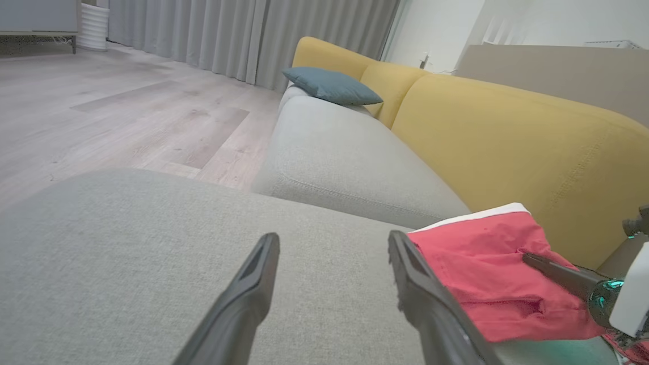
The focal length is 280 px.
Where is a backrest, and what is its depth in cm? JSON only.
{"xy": [542, 151], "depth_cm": 63.1}
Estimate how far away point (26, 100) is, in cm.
120.7
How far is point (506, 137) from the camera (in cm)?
74.7
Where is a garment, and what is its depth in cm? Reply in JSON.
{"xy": [519, 307], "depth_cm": 26.5}
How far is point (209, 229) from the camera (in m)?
0.29
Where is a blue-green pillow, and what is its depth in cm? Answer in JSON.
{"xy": [330, 85], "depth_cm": 155.1}
